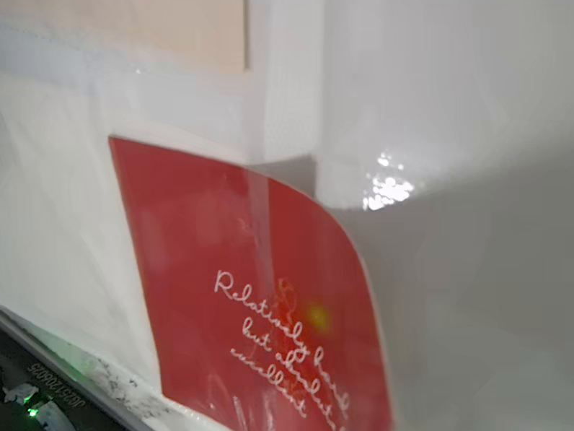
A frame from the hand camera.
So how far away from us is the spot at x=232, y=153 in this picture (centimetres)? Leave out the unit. 11.9
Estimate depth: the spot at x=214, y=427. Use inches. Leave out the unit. 7.8
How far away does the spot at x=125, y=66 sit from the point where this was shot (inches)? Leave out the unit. 5.3
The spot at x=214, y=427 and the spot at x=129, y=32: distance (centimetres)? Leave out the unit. 14.1
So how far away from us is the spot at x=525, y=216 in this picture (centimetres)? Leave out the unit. 7.8
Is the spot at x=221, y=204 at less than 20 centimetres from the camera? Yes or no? yes
